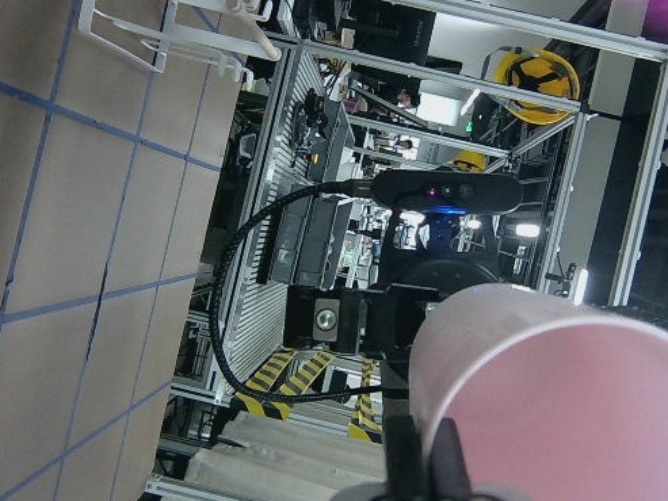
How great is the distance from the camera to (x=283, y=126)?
75.91 inches

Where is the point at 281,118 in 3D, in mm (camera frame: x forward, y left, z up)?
(1863, 157, 393)

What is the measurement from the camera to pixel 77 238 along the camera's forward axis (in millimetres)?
844

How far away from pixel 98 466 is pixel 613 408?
1103 millimetres

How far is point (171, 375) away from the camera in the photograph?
4.679ft

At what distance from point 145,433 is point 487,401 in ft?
4.17

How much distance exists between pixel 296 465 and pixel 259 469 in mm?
120

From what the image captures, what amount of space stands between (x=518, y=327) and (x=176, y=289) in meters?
1.22

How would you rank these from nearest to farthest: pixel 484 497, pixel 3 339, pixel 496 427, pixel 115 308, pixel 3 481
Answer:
pixel 484 497 < pixel 496 427 < pixel 3 339 < pixel 3 481 < pixel 115 308

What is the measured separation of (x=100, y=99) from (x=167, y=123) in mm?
238

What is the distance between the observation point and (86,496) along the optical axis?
1.10m

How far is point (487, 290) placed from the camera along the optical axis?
0.687ft

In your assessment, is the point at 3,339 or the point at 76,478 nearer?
the point at 3,339

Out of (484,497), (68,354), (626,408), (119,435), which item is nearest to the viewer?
(484,497)

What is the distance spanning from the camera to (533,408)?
213mm

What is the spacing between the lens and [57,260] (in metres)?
0.81

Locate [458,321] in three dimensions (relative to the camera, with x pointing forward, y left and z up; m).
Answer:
(0.183, -0.037, -0.021)

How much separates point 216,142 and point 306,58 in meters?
0.74

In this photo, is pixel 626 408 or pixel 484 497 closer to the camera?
pixel 484 497

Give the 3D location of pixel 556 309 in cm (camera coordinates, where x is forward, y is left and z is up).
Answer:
(16.1, -5.8, -1.5)

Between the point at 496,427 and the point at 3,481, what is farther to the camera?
the point at 3,481

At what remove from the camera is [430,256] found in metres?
0.32

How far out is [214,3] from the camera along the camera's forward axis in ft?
2.34
